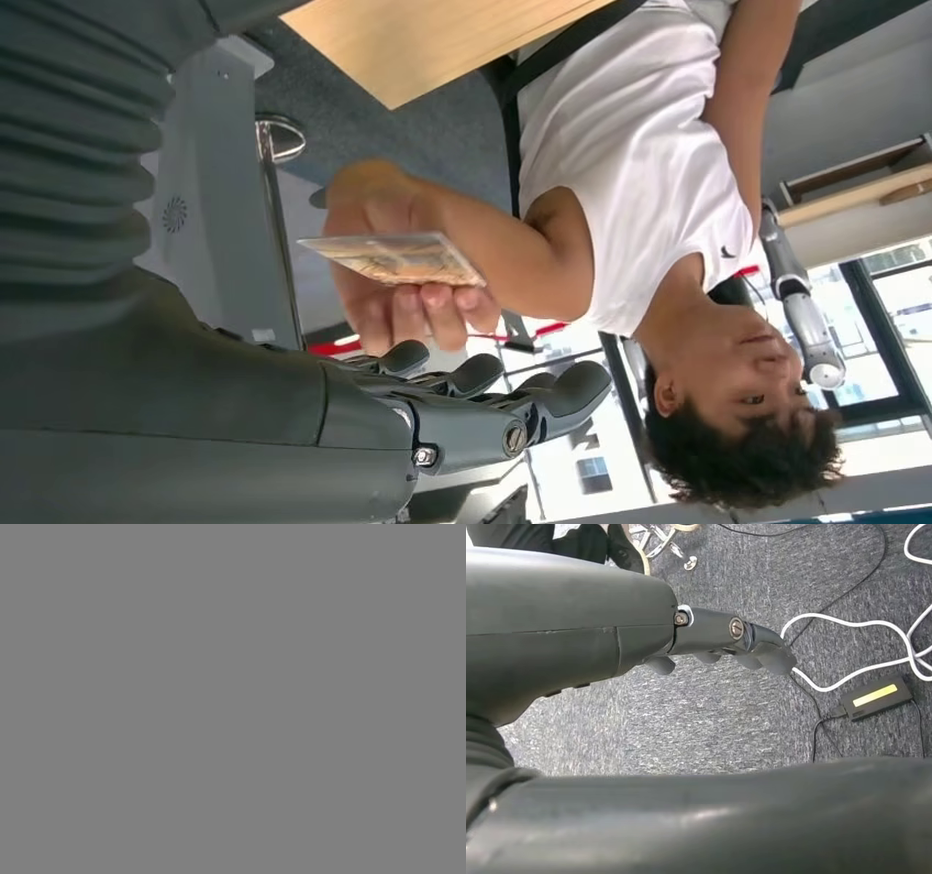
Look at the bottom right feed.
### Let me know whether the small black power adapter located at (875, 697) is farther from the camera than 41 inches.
no

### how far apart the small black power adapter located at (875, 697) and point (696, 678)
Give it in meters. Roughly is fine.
roughly 0.30 meters

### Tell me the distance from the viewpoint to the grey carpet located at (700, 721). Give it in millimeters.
roughly 588 millimeters

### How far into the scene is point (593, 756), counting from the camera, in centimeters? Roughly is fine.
roughly 70 centimeters

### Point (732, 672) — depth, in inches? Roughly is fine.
roughly 23 inches

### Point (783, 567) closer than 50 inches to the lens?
yes

